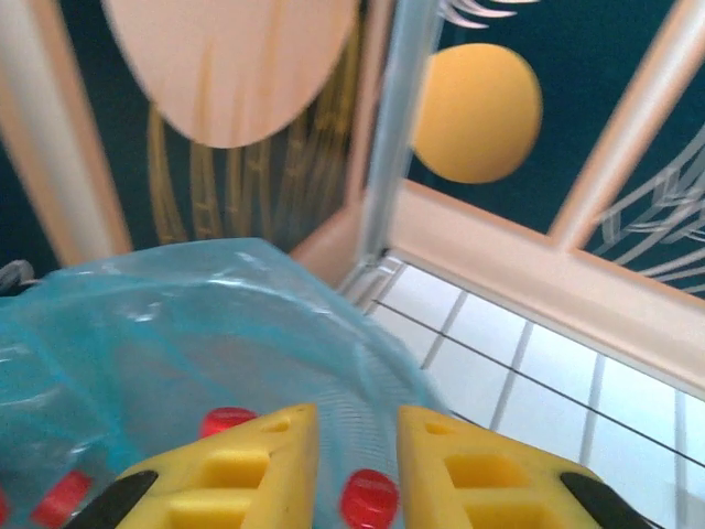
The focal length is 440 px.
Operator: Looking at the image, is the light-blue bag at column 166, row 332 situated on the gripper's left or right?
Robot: left
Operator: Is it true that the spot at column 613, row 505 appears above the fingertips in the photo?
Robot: no
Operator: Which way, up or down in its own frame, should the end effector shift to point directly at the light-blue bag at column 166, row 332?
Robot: down
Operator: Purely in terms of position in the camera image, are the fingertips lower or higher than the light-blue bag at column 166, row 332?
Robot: lower
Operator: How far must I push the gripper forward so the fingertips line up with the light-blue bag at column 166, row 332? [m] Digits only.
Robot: 0.125
